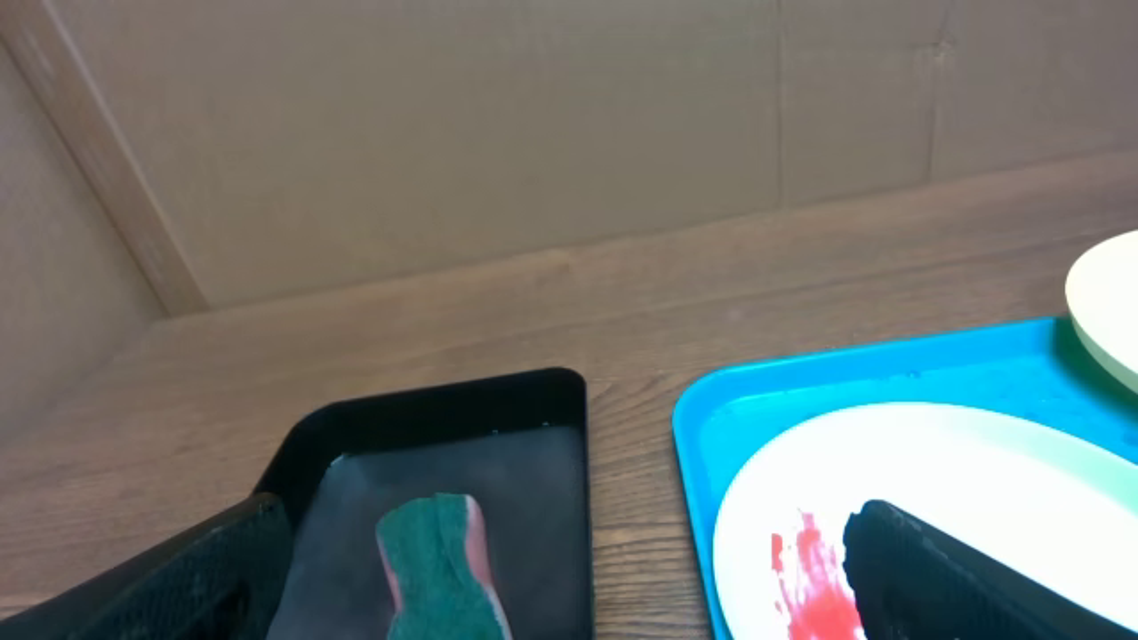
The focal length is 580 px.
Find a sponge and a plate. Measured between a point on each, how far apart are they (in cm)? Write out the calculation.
Sponge: at (432, 532), depth ≈ 27.7 cm
Plate: at (1021, 489), depth ≈ 26.0 cm
Gap in the image plane ≈ 27.3 cm
Depth gap = 27.7 - 26.0 = 1.7 cm
Total distance = sqrt(gap in the image plane^2 + depth gap^2) = sqrt(27.3^2 + 1.7^2) = 27.4 cm
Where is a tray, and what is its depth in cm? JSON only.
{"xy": [1017, 370], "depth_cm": 33.0}
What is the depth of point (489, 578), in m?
0.267
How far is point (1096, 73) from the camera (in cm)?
52.5
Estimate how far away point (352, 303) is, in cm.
61.5
